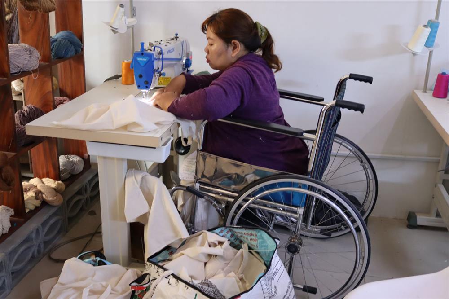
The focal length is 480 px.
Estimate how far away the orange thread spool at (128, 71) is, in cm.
224.2
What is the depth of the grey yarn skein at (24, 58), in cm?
192.5
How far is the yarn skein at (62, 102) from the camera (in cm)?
236.7
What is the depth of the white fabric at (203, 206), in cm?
202.9
